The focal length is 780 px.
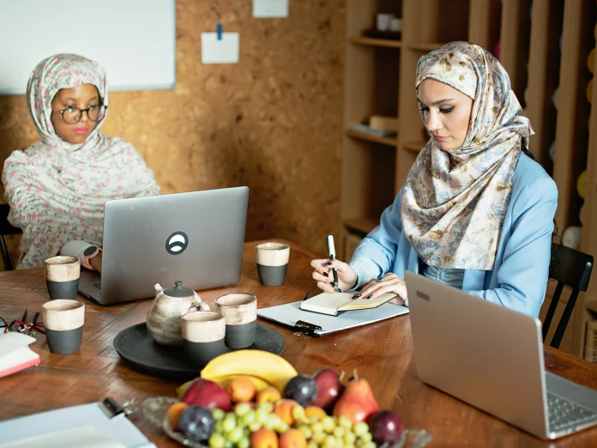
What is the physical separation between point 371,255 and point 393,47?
2070mm

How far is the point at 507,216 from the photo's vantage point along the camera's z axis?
192 centimetres

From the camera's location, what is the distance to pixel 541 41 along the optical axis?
2820mm

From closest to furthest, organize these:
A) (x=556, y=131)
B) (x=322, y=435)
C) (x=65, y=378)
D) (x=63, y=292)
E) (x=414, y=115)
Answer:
1. (x=322, y=435)
2. (x=65, y=378)
3. (x=63, y=292)
4. (x=556, y=131)
5. (x=414, y=115)

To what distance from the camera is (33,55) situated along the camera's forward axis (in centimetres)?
321

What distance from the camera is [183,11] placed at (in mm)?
3553

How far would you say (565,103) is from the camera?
274 cm

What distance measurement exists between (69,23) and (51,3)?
10 centimetres

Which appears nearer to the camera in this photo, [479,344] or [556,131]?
[479,344]

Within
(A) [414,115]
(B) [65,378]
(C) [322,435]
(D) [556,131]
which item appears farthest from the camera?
(A) [414,115]

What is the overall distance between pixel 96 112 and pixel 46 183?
11.9 inches

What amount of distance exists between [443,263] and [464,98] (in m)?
0.43

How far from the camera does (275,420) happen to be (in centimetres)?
111

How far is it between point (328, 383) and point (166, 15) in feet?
8.70

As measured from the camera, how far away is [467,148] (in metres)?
2.01

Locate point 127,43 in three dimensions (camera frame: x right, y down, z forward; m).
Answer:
(-0.75, -0.79, 3.42)

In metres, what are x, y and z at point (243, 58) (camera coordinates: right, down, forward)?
(-0.27, -0.81, 3.79)

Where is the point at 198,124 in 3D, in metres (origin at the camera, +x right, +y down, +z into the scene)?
(-0.48, -0.48, 3.74)

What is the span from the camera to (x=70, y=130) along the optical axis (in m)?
2.67

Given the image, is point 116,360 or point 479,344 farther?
point 116,360

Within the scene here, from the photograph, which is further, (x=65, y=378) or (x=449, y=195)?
(x=449, y=195)

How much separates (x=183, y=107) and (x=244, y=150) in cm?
39

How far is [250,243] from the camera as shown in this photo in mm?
2443
